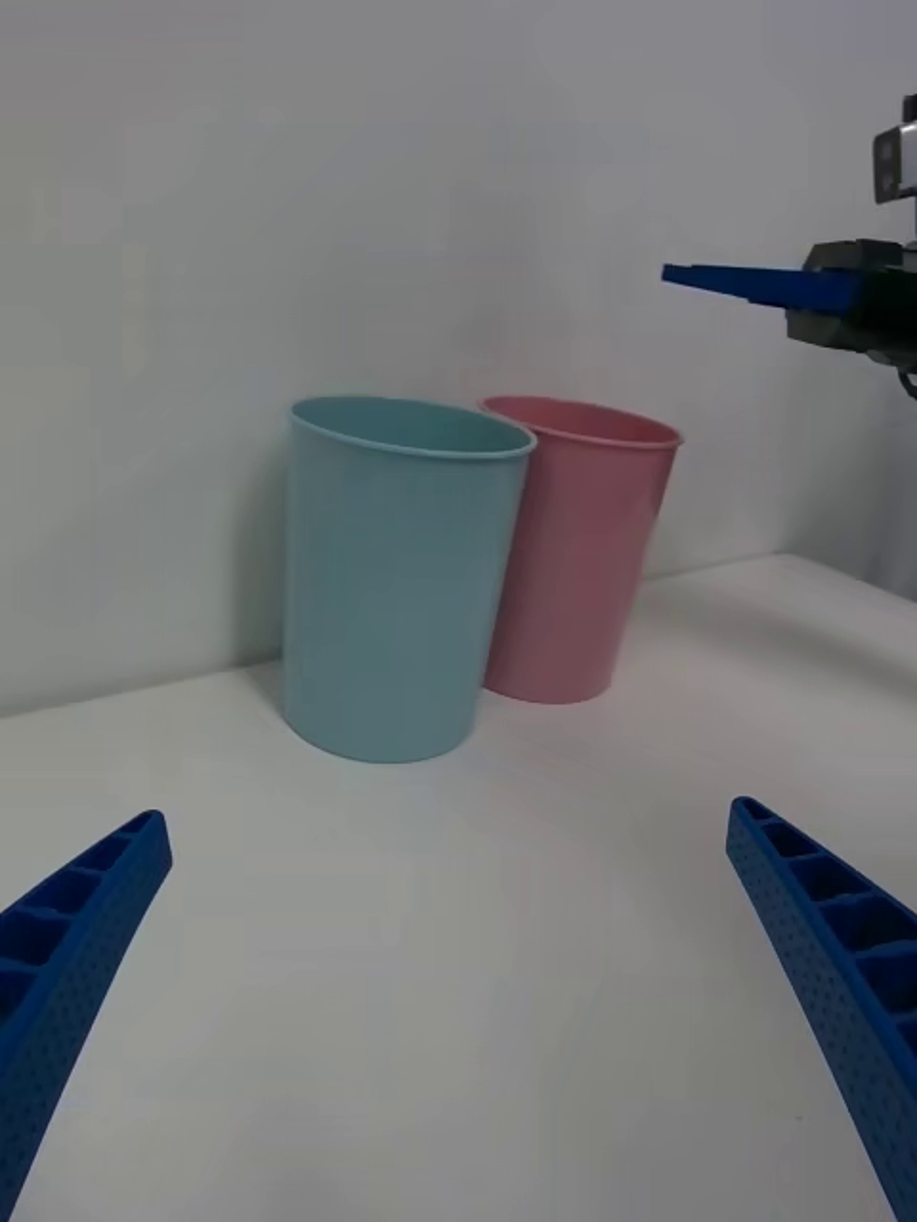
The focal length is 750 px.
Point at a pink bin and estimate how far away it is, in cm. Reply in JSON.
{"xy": [591, 503], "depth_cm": 53.4}
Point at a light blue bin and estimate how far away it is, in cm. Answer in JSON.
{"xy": [400, 545], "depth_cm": 43.7}
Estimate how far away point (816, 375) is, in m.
0.925
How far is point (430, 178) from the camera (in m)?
0.547
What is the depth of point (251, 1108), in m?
0.288
